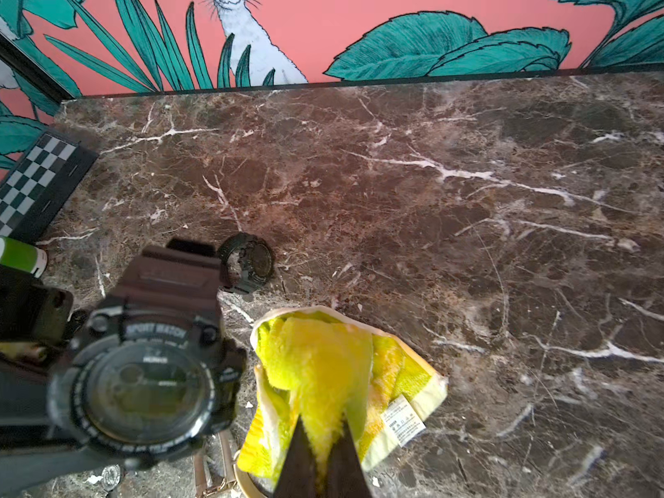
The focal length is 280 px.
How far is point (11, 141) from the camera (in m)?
0.596
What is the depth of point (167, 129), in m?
0.512
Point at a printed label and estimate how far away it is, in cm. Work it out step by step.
Position in the image: (400, 417)
Endpoints: (389, 429), (414, 411)
Apparent size = sqrt((414 - 389)^2 + (429 - 411)^2) = 31 px
Physical size: about 2.9 cm
Distance = focal length * physical size / apparent size = 280 * 2.9 / 31 = 26.2 cm
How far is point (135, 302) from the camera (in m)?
0.080
